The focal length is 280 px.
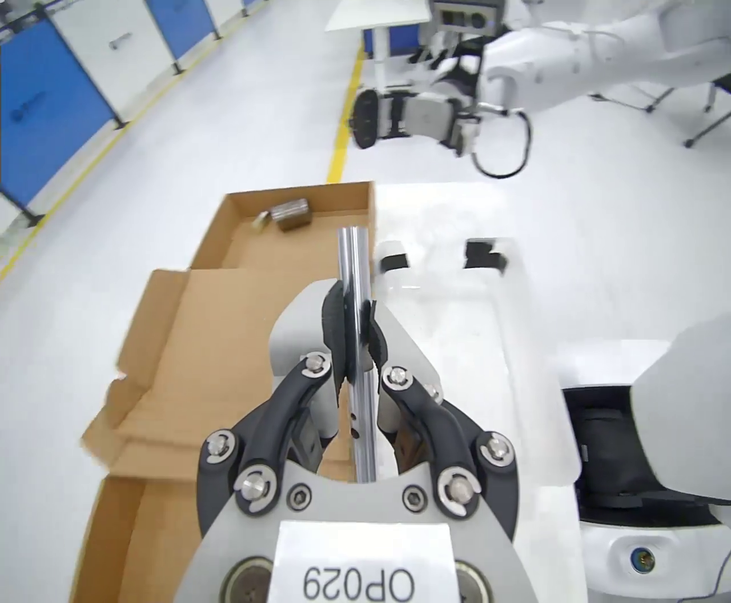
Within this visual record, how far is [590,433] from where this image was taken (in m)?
0.620

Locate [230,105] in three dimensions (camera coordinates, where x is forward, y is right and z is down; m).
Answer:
(2.602, -1.229, -1.994)

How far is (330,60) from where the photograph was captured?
113.11 inches

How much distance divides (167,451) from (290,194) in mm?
494

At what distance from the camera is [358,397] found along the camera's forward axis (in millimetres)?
131

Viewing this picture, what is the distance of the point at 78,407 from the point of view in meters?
1.195

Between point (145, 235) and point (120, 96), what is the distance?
2.269 metres

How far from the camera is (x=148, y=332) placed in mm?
395

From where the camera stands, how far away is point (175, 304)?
1.416ft

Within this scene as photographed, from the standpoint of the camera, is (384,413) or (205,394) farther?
(205,394)

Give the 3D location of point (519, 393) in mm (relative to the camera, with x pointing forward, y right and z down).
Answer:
(361, 221, 114)

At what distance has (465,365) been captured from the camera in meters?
0.388

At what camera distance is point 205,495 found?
0.064m

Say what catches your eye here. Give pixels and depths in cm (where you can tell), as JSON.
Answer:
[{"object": "white printed tag", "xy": [357, 570], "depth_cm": 4.8}, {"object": "chrome rod", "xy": [354, 257], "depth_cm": 12.8}, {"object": "clear tray", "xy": [452, 319]}]

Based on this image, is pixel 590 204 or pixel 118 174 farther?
pixel 118 174

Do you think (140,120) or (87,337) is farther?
(140,120)

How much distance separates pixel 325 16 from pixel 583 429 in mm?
5721

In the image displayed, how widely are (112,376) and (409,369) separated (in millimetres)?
1686
